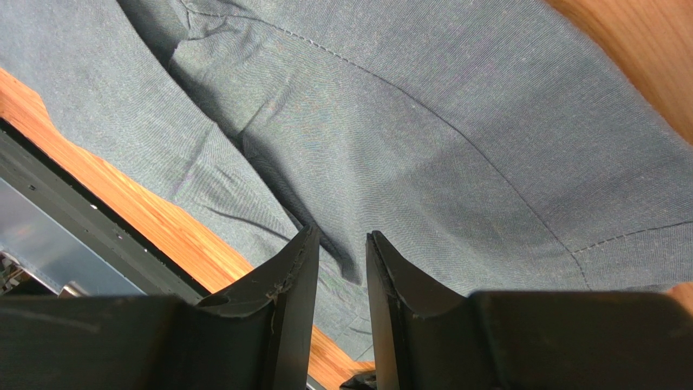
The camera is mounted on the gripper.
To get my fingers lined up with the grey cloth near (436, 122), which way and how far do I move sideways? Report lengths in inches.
Probably 1.5in to the right.
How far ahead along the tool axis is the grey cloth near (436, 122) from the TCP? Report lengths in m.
Looks like 0.031m.
